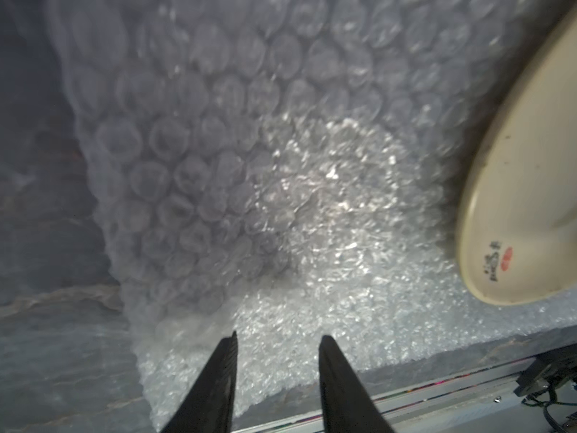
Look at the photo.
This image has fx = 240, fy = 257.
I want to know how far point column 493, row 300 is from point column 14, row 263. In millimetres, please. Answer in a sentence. The distance is about 207 millimeters.
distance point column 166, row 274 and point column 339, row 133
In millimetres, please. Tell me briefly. Straight line: 78 millimeters.
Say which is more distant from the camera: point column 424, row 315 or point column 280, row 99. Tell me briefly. Point column 424, row 315, I'd say.
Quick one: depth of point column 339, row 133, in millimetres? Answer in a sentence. I'd estimate 82 millimeters.
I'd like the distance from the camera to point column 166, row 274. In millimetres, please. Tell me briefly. Looks like 88 millimeters.
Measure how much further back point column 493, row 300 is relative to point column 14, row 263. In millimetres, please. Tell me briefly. Approximately 68 millimeters.
